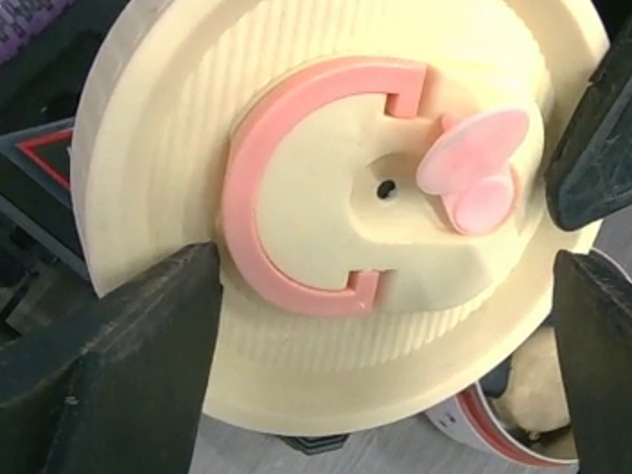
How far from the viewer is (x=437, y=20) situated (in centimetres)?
14.5

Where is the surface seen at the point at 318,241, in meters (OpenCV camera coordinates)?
(0.001, 0.001, 0.153)

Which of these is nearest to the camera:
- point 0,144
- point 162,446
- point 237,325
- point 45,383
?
point 45,383

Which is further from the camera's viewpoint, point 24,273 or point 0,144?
point 24,273

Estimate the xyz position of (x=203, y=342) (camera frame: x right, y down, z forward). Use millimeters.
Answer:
(-19, 18, 140)

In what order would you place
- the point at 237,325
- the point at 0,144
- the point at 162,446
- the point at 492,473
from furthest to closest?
1. the point at 492,473
2. the point at 0,144
3. the point at 237,325
4. the point at 162,446

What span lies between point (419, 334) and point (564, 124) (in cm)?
5.8

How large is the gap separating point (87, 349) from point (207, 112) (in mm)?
55

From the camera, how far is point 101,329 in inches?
4.11

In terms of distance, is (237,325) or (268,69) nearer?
(268,69)

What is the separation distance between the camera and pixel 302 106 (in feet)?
0.458

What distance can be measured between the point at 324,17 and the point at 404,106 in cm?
2.4

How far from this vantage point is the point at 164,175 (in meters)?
0.141

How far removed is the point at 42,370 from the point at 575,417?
83 mm

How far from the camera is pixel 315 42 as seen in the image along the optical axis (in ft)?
0.458

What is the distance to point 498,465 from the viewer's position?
0.449 m

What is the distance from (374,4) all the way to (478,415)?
273mm

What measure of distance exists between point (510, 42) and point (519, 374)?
27.5cm

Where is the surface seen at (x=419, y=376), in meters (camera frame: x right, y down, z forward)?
(0.024, 0.032, 0.180)

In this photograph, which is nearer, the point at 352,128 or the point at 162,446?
the point at 162,446

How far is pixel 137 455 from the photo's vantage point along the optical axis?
0.108 metres

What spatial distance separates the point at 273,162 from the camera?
144mm

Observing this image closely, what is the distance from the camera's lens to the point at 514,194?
16.2cm
